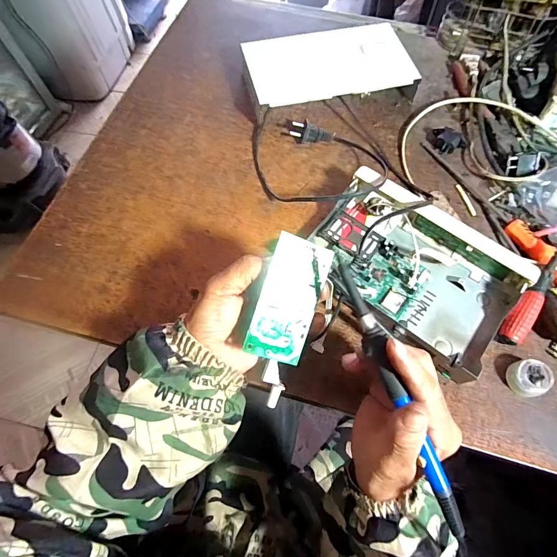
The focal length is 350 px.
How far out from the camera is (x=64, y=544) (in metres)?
0.261

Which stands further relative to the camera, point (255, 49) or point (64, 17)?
point (64, 17)

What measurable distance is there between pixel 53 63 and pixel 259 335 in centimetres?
193.9

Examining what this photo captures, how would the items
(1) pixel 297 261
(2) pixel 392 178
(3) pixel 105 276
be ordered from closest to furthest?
(1) pixel 297 261
(3) pixel 105 276
(2) pixel 392 178

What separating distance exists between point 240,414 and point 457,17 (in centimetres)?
67.2

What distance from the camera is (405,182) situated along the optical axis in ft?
1.476

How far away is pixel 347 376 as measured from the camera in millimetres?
344

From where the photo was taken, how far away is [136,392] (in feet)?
0.904

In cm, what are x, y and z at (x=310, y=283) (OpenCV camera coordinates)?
(2.7, 0.6, 29.6)

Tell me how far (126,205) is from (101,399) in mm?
243

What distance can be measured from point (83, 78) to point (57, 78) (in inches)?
4.18

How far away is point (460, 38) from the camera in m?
0.555

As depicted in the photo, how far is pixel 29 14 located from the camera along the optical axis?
4.916ft

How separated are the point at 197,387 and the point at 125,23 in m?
2.189

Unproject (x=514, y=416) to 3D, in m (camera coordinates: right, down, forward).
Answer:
(0.231, 0.136, 0.327)

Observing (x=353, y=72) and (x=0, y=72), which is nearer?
(x=353, y=72)

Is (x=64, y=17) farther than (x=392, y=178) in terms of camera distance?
Yes

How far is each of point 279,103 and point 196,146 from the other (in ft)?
0.403

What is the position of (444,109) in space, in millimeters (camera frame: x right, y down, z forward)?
(237, -237, 508)

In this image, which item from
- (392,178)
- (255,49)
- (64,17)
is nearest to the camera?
(392,178)

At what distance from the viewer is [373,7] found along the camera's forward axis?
1.642m

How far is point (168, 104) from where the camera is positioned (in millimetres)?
517

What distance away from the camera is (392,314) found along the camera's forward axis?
36.1cm
